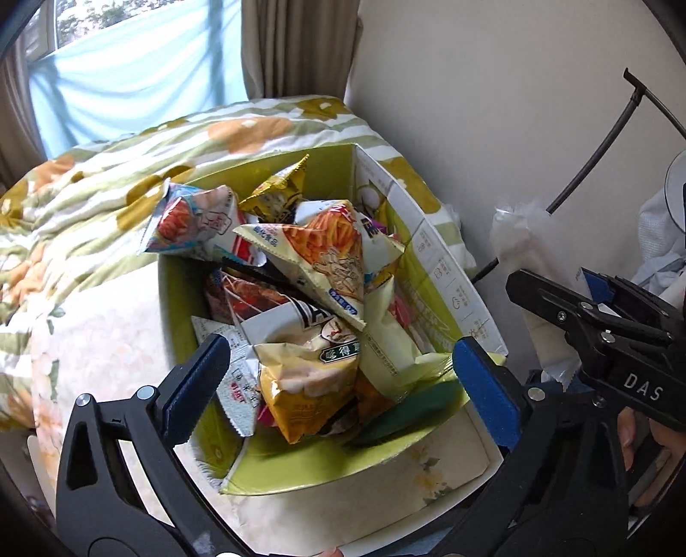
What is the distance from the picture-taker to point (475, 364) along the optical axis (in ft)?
0.311

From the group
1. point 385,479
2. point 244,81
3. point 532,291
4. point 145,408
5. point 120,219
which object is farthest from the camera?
point 244,81

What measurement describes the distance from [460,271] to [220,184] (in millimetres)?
284

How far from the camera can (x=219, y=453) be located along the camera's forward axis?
0.160 m

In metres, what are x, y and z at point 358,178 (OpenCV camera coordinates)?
(0.022, -0.115, 0.345)

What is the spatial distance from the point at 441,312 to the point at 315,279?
14.8cm

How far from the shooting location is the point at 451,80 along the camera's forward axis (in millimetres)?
616

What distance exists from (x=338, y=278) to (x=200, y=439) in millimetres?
170

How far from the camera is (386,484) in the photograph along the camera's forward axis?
22.6 centimetres

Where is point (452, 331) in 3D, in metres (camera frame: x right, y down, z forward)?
(0.113, 0.070, 0.248)

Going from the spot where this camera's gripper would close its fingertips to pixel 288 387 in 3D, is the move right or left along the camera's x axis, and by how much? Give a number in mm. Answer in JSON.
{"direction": "left", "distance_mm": 34}

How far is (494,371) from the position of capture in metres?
0.084

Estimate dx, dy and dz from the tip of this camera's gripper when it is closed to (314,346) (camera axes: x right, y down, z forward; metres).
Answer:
(-0.019, 0.021, 0.040)

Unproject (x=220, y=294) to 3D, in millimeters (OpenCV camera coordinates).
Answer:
(-128, 33, 255)

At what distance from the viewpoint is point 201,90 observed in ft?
3.181

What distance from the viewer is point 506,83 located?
46.1 cm

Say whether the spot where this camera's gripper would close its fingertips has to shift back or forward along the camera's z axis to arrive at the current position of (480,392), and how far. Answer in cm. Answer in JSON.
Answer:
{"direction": "back", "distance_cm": 4.3}

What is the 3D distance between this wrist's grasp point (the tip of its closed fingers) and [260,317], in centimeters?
6.7

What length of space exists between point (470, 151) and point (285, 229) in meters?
0.718

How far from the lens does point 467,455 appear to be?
0.239 m

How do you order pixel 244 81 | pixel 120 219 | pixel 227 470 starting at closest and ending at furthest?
pixel 227 470
pixel 120 219
pixel 244 81

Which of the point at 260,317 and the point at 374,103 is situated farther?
the point at 374,103

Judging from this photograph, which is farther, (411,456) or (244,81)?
(244,81)

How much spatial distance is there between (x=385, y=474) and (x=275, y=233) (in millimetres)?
292

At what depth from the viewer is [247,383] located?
0.656 ft

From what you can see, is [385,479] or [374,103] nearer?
[385,479]

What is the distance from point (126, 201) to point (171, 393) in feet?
2.900
